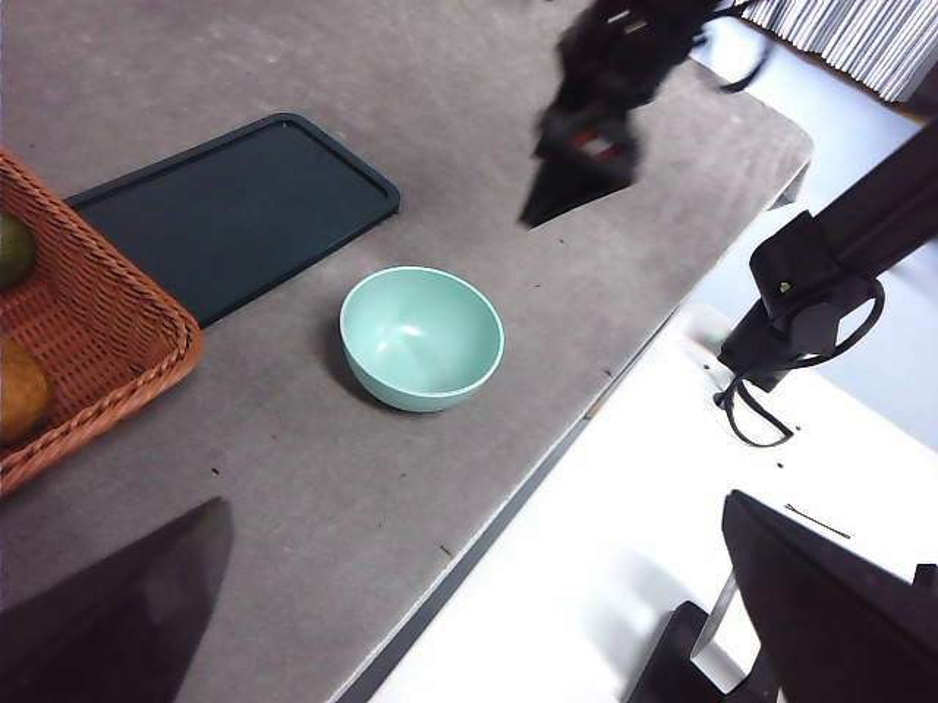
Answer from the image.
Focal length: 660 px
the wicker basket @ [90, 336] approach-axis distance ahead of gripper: 33 cm
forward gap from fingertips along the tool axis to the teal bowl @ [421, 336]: 40 cm
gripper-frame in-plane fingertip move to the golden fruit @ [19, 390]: 26 cm left, 8 cm down
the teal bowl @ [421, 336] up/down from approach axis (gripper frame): 10 cm down
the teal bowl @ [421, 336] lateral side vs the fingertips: left
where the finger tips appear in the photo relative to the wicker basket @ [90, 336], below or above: below
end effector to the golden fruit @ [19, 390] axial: 24 cm
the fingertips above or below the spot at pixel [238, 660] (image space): above
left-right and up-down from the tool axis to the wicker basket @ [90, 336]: 27 cm left, 8 cm down
